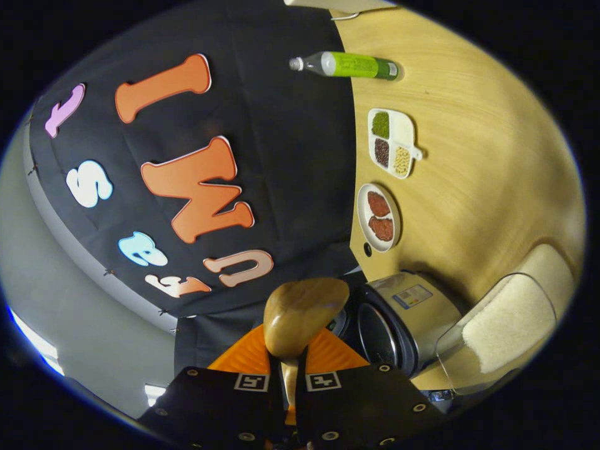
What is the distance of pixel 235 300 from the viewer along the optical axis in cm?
100.7

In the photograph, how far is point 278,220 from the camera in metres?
0.718

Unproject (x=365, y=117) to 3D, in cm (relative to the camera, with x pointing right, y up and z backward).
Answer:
(18.4, 33.1, -45.0)

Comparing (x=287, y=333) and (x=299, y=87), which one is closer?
(x=287, y=333)

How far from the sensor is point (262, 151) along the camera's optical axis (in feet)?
1.726

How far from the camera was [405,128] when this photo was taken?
1.012ft

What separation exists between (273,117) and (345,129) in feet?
0.716

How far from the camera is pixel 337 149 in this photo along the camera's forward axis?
57.8 centimetres

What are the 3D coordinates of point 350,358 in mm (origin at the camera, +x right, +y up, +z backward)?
(29, -80, -82)

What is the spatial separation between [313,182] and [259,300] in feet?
2.684

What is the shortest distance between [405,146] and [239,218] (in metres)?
0.558

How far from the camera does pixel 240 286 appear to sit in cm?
95.1

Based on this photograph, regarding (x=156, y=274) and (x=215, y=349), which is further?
(x=215, y=349)

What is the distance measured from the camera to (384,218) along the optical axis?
20.84 inches

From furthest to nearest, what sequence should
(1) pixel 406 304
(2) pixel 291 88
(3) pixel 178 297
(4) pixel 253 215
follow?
(3) pixel 178 297 > (4) pixel 253 215 > (2) pixel 291 88 > (1) pixel 406 304

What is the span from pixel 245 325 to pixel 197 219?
0.836 meters

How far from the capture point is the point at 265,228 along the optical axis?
2.393 ft

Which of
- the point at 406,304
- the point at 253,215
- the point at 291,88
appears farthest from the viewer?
the point at 253,215

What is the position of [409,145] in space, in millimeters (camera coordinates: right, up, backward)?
(219, 177, -326)

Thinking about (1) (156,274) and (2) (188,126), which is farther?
(1) (156,274)

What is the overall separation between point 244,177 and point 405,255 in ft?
1.729

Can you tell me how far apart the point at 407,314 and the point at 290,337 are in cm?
24.4

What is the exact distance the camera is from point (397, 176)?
1.335ft
